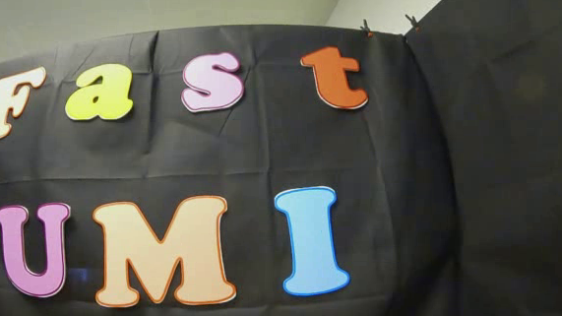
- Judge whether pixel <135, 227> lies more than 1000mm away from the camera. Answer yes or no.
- No
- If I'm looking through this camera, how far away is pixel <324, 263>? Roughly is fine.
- 734mm
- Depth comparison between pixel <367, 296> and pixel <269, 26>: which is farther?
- Pixel <269, 26>
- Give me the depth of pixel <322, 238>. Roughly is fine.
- 762mm
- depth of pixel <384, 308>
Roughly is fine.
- 698mm
